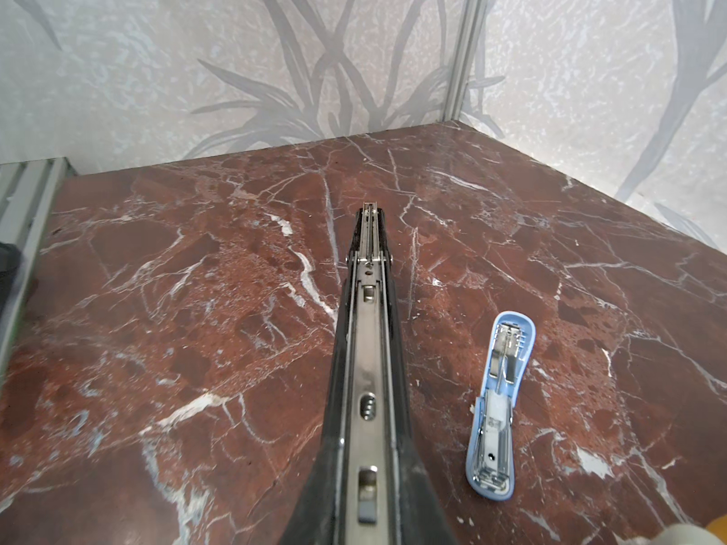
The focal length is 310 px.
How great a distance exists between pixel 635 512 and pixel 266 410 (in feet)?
0.777

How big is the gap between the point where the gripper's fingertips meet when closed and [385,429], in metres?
0.017

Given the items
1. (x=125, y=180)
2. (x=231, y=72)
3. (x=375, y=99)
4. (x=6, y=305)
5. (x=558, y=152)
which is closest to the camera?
(x=6, y=305)

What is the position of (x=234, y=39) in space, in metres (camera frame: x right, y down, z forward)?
(-0.198, -0.335, 0.473)

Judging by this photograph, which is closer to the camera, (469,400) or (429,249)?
(469,400)

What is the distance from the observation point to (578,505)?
0.185m

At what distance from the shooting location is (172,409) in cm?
20.9

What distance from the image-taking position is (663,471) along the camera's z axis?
20.1cm

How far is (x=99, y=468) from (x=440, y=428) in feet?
0.700

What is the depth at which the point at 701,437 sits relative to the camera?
0.716ft

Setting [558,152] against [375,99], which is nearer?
[558,152]

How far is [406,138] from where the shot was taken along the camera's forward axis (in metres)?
0.589

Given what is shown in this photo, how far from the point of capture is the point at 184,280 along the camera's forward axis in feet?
0.964

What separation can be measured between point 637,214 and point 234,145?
0.649m

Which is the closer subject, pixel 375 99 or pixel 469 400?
pixel 469 400

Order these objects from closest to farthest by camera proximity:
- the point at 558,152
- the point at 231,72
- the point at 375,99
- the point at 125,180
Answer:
the point at 125,180
the point at 231,72
the point at 558,152
the point at 375,99

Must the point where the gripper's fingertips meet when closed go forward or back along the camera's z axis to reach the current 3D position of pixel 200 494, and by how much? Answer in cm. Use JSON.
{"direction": "forward", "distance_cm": 8.3}

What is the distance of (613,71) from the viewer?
0.462 metres

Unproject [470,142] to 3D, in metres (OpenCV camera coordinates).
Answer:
(0.205, -0.233, 0.593)

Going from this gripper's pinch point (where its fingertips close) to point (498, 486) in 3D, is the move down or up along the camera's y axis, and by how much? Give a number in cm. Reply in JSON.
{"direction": "down", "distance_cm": 6.9}

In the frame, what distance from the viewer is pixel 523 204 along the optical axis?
438 millimetres

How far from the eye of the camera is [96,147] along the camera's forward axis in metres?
0.467

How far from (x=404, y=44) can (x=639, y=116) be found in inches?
16.12

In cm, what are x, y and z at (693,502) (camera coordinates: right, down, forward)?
(20.4, 13.3, 18.9)

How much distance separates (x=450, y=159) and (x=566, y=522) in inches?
18.85

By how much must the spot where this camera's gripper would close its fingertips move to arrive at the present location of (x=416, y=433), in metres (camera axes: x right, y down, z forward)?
(0.038, 0.052, 0.115)

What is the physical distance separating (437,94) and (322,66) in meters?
0.283
